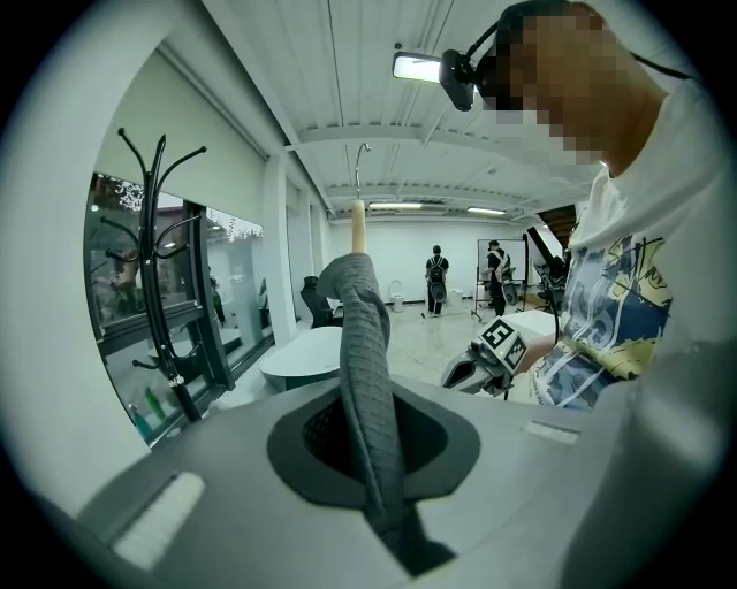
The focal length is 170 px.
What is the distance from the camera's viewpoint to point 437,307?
3770mm

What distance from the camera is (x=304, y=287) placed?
8.185 ft

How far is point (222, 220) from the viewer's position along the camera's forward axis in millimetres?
1080

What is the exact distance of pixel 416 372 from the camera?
6.190 feet

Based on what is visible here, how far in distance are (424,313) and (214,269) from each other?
12.877 ft

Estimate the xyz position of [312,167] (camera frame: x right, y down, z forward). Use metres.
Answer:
(-0.798, -1.812, 2.108)

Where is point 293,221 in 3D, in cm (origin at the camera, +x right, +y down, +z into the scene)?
(-120.2, -115.3, 253.3)

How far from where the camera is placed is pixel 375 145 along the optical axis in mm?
1900

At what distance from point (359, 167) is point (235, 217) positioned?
83.17 inches

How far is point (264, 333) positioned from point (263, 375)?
39.94 inches

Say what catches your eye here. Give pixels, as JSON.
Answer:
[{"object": "coat rack", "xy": [149, 255]}, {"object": "fabric", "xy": [369, 381]}]

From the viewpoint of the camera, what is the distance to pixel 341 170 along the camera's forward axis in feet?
8.263

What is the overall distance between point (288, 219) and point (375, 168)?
1658mm

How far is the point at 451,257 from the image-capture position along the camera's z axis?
4.608 meters

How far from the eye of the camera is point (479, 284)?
347.9cm

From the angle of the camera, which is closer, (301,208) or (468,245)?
(301,208)

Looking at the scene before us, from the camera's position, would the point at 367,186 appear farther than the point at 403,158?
Yes

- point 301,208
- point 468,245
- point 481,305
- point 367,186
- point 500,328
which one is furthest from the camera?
point 468,245
